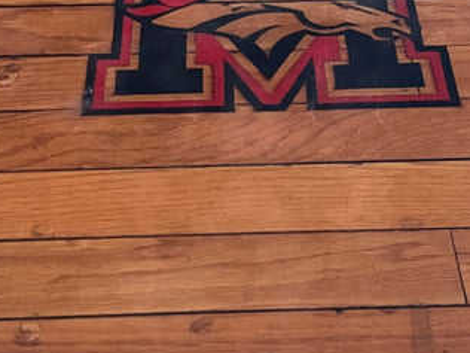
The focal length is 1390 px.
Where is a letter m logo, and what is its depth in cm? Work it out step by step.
Location: (265, 30)
Opposite edges: (113, 30), (443, 48)
Size in pixels = √((443 − 113)² + (48 − 30)²) = 330 px
Actual size ≈ 24.8 cm
Distance = focal length × actual size / size in pixels = 1390 × 24.8 / 330 = 104.5 cm
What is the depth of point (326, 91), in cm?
99.7
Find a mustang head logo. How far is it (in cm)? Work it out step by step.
Location: (262, 11)
Opposite edges: (125, 8), (408, 23)
Size in pixels = √((408 − 125)² + (23 − 8)²) = 283 px
Actual size ≈ 21.5 cm
Distance = focal length × actual size / size in pixels = 1390 × 21.5 / 283 = 105.6 cm
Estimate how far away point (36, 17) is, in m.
1.055
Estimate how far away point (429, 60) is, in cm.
101.9
